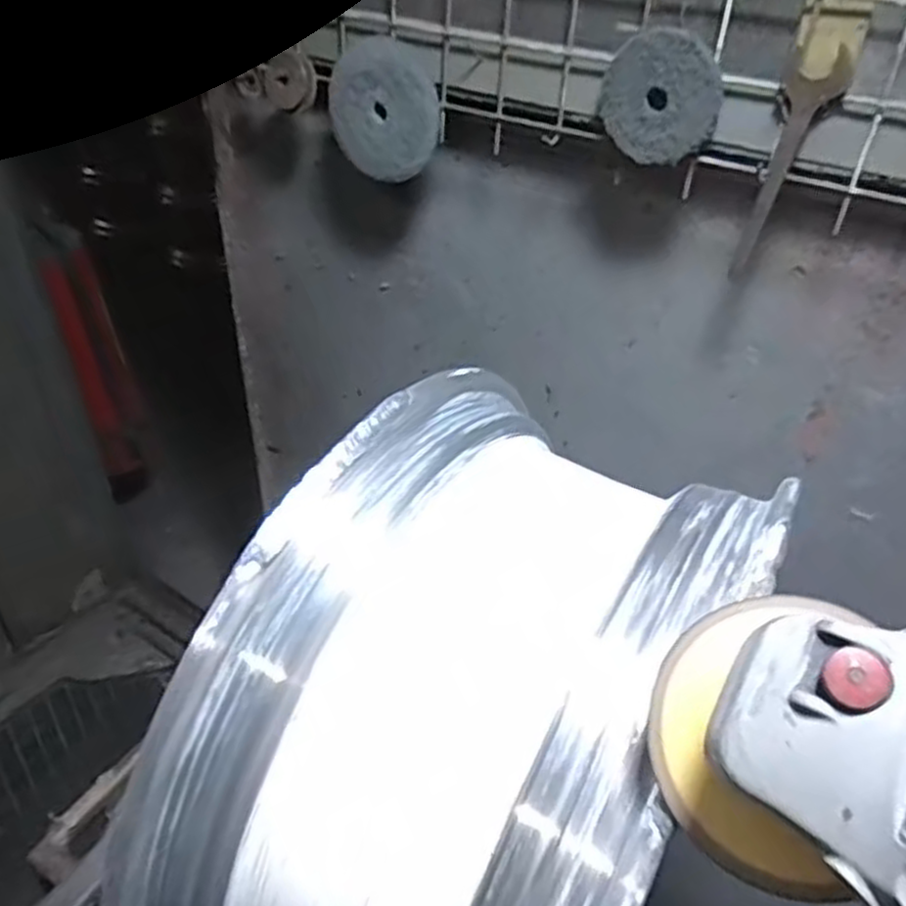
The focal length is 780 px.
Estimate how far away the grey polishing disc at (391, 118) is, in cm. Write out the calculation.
Edge pixels: (384, 37), (385, 182)
Actual size ≈ 12.9 cm
Size in pixels = √((385 − 384)² + (182 − 37)²) = 145 px
Depth = focal length × actual size / size in pixels = 780 × 12.9 / 145 = 69.4 cm
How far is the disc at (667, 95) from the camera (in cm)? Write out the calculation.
Edge pixels: (659, 25), (659, 165)
Actual size ≈ 10.1 cm
Size in pixels = 165 − 25 = 140 px
Depth = focal length × actual size / size in pixels = 780 × 10.1 / 140 = 56.3 cm
